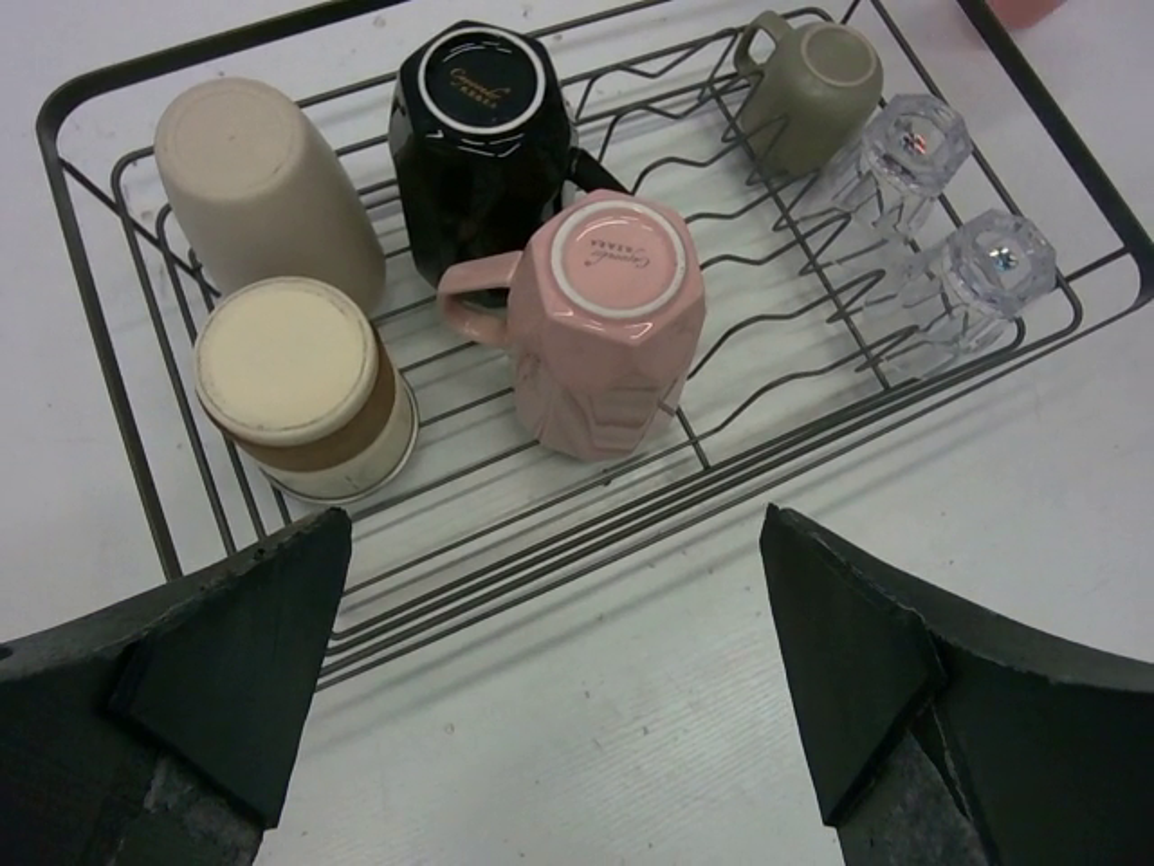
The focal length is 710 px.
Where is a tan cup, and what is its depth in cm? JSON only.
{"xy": [265, 206], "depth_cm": 25.0}
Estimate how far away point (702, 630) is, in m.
0.35
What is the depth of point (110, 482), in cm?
33.7
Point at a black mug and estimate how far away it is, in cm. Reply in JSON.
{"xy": [482, 134], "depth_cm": 25.1}
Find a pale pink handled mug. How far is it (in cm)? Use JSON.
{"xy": [599, 329], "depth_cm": 24.0}
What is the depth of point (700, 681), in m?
0.34
